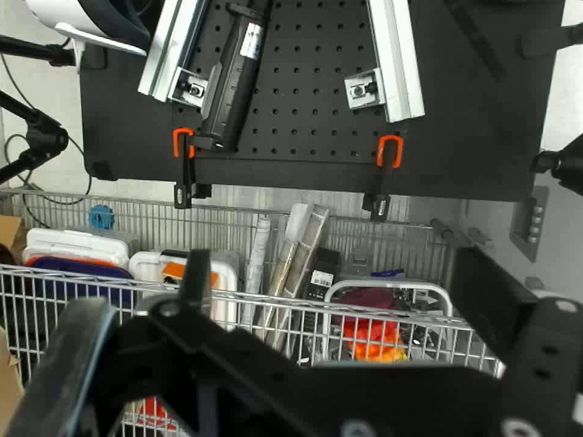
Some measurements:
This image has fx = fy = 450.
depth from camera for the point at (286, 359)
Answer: 8.6 cm
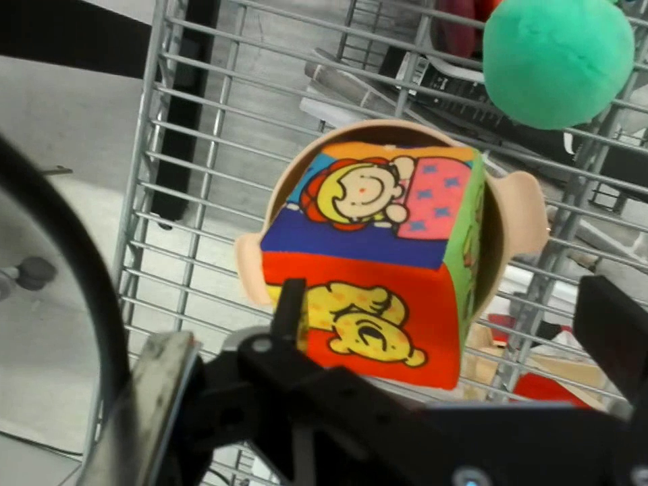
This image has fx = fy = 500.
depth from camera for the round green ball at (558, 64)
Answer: 20.5 cm
